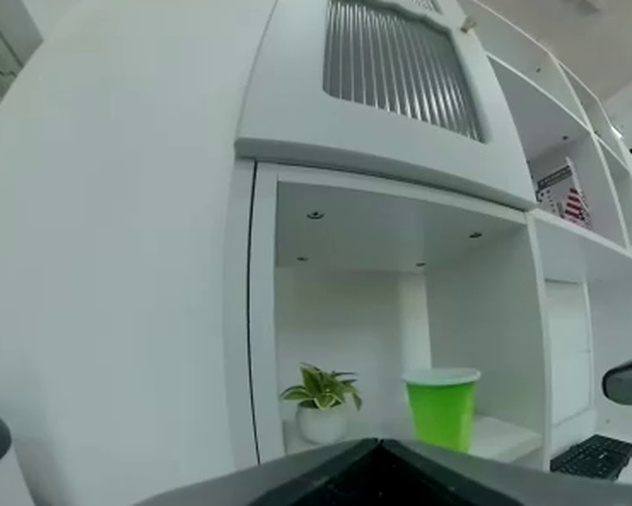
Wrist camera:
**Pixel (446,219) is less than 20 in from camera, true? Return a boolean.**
true

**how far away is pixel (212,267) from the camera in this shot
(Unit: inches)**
17.2 in

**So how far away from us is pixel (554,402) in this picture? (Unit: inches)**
16.5 in

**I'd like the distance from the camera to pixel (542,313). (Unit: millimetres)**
189 mm

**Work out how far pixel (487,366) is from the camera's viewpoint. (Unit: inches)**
9.7 in

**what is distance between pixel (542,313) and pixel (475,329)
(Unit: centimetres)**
9.9 cm

